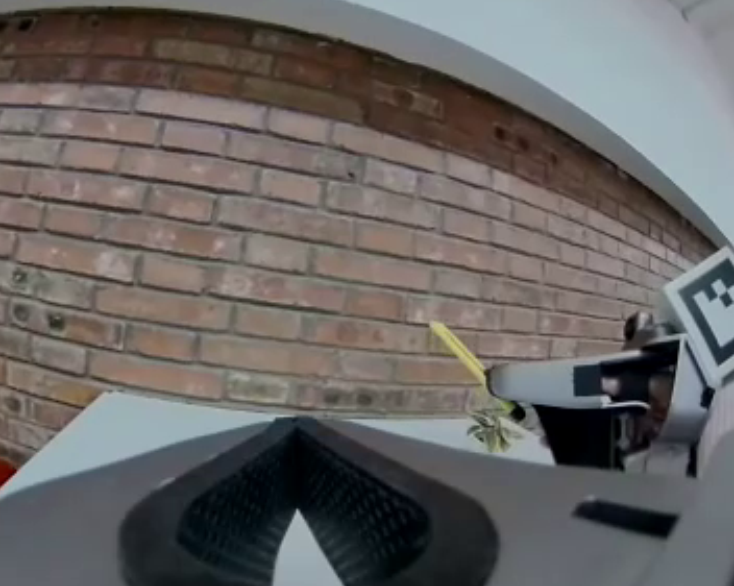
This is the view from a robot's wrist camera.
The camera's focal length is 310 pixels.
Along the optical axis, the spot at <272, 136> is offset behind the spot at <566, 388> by 0.293m.
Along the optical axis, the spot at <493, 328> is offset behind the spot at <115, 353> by 0.272m.
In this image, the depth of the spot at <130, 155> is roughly 0.389m.
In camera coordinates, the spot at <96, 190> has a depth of 0.373m.
